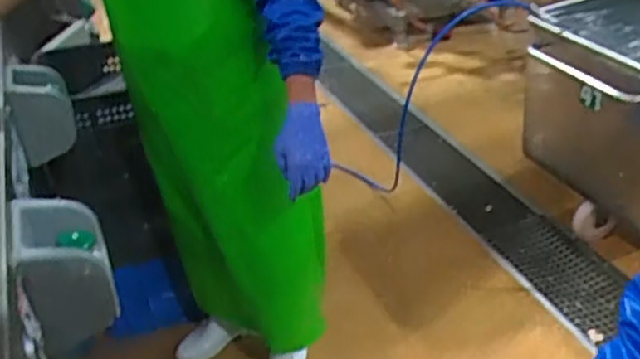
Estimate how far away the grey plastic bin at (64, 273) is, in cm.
89.0
